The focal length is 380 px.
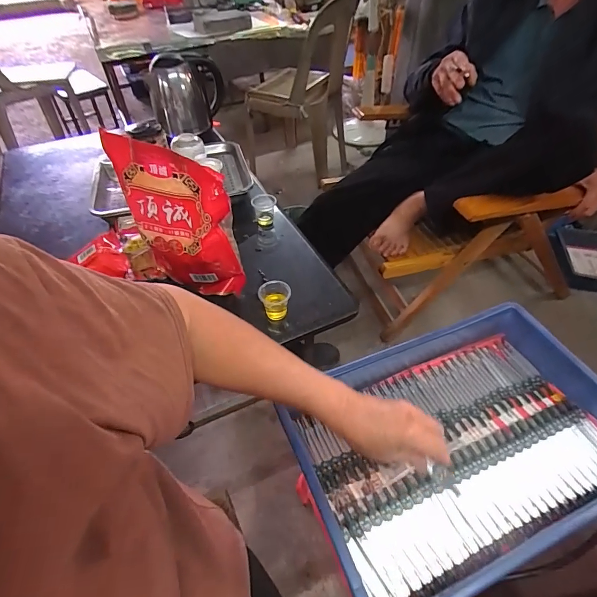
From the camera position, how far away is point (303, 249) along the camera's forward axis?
767mm

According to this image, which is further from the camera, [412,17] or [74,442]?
[412,17]

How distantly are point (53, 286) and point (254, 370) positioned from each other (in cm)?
20.4

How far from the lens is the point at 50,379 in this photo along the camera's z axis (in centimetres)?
17.7

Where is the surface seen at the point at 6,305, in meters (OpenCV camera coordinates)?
(-0.129, 0.003, 0.169)

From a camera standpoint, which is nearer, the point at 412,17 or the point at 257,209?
the point at 257,209

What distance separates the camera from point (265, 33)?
1.721 m

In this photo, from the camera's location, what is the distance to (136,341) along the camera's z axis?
0.855 feet

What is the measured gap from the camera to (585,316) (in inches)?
49.71

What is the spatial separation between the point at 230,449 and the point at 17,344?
35.75 inches

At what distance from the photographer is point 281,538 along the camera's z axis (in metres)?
0.863

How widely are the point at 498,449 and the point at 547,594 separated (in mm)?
464

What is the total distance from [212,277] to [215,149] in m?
0.474

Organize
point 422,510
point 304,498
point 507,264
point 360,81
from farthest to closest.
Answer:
point 360,81 > point 507,264 > point 304,498 > point 422,510

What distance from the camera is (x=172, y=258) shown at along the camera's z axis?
0.599 m

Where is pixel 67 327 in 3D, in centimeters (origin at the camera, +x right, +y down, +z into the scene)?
(-11.9, 1.5, 19.7)

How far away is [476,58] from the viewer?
99.3 cm

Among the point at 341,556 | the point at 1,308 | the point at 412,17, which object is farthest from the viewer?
the point at 412,17

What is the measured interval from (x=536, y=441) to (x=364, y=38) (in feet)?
6.636

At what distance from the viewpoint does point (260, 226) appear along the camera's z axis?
0.810m

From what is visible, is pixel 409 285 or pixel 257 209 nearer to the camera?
pixel 257 209

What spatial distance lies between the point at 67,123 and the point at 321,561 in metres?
2.153

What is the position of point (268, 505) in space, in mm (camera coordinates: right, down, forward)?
(-72, 492, 907)
